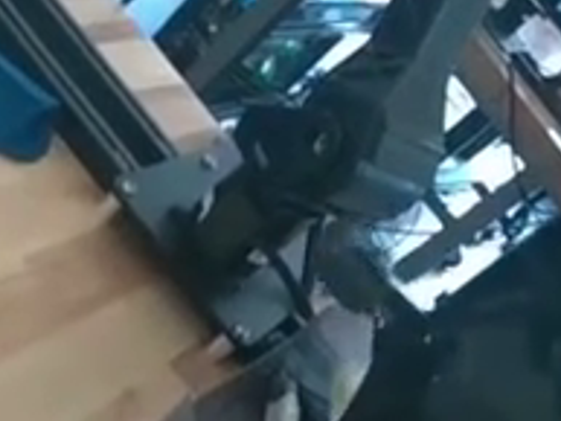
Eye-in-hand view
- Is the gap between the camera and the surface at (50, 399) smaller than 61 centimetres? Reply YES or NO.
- YES
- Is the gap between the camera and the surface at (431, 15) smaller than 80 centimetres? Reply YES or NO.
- YES
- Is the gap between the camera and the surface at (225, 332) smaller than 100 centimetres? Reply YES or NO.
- YES
